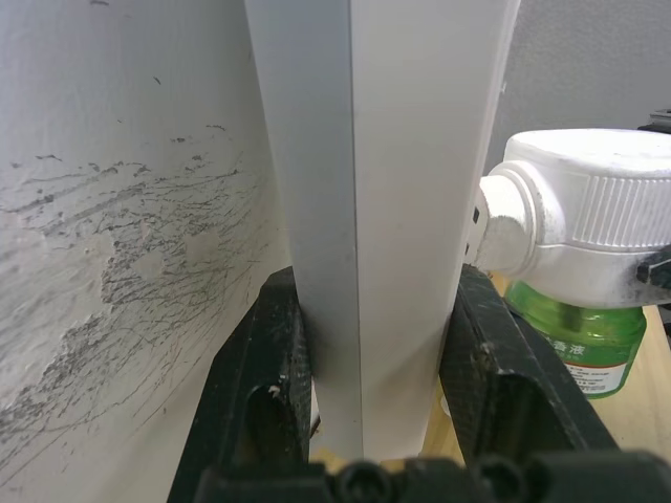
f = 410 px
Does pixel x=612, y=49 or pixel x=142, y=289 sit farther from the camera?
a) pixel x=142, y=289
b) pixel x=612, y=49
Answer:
b)
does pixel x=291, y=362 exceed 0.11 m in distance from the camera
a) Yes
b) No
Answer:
b)
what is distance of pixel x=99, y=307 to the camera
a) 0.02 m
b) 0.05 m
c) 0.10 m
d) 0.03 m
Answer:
c)
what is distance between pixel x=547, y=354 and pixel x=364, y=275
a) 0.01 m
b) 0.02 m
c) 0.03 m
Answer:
c)
